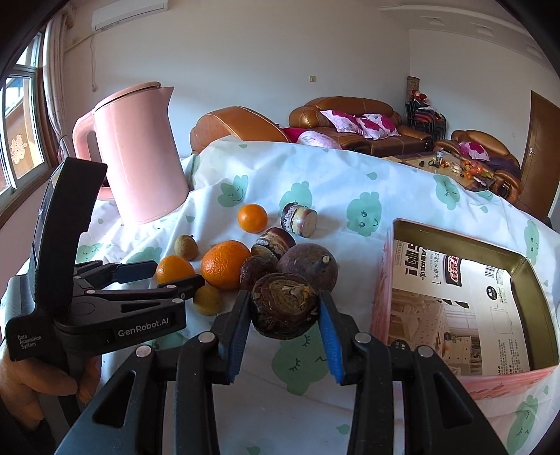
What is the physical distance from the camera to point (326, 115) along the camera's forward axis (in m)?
2.096

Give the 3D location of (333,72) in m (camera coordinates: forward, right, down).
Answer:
(2.214, 0.697, -2.306)

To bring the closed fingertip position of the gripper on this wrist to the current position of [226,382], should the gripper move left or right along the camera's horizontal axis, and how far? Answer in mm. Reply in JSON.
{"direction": "left", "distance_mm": 22}

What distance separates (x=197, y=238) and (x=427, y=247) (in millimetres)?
257

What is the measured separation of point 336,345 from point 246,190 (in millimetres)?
265

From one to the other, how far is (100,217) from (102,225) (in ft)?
0.065

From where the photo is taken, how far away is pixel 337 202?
0.267m

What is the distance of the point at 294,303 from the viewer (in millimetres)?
107

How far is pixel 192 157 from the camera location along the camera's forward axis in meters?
0.381

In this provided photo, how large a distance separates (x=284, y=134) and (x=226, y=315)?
1178 millimetres

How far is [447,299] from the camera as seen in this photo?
158mm

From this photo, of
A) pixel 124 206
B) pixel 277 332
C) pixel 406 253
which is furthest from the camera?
pixel 124 206

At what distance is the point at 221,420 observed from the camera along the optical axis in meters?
0.099

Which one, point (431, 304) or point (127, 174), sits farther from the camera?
point (127, 174)

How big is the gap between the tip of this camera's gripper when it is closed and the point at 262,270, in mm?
39

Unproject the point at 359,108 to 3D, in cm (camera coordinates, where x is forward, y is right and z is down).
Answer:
(240.9, 106.0, -182.5)

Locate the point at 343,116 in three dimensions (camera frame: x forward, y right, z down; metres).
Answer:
(2.035, 0.670, -1.381)

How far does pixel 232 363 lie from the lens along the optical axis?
0.236 ft

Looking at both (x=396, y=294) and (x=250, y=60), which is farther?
(x=250, y=60)

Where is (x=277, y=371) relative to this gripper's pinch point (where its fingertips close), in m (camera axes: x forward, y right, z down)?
(0.001, -0.005, 0.054)

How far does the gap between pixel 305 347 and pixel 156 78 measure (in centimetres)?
237.1

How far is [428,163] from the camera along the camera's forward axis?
139.2 centimetres

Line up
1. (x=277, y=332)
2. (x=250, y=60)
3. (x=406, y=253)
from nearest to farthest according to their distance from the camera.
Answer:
(x=277, y=332), (x=406, y=253), (x=250, y=60)

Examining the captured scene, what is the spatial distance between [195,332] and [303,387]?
0.310ft

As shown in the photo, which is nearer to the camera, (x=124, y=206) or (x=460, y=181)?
(x=124, y=206)

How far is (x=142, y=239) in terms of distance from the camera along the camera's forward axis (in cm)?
25.5

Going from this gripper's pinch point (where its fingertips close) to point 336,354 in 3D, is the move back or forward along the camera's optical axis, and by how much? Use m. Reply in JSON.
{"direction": "back", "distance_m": 0.054}
